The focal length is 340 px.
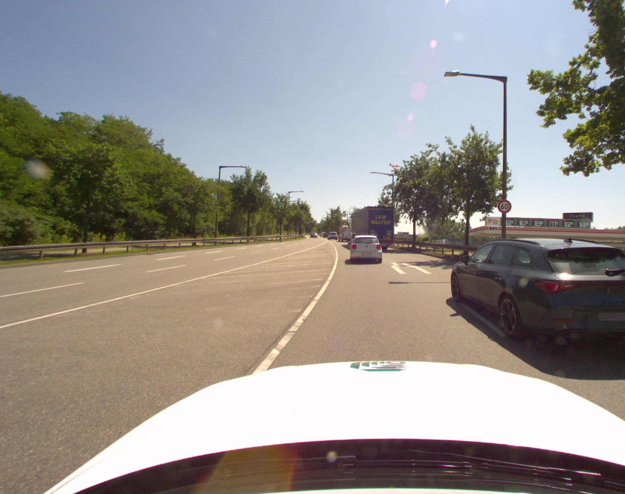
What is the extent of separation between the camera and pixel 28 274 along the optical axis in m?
15.1

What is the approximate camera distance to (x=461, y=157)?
18151 mm

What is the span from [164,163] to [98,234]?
11.9 meters

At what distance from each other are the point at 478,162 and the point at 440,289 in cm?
1272

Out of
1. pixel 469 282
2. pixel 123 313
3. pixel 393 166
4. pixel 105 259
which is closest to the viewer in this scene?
pixel 469 282

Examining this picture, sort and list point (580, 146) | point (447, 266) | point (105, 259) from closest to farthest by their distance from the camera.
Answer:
point (580, 146), point (447, 266), point (105, 259)

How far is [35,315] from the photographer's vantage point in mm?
7488

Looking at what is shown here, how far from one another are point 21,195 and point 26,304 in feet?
94.1

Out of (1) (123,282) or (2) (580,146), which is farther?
(1) (123,282)

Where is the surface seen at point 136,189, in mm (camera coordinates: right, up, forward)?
(-16128, 5389, 35525)

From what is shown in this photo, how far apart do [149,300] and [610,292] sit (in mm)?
8912

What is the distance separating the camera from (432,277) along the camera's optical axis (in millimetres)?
11367

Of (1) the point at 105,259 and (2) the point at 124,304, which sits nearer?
(2) the point at 124,304

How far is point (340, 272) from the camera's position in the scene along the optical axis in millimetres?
13523

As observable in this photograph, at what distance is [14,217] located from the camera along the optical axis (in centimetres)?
2425

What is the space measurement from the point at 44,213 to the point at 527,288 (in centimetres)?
3498

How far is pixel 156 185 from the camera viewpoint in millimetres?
39960

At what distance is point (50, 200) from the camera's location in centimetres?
3126

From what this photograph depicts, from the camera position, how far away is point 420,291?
28.6 feet

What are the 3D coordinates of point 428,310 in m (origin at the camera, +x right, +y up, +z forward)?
(2.32, -1.24, 6.48)

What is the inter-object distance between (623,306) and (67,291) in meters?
12.2

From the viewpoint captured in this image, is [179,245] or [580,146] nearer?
[580,146]

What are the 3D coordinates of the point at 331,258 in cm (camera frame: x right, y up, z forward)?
(130, -70, 2097)
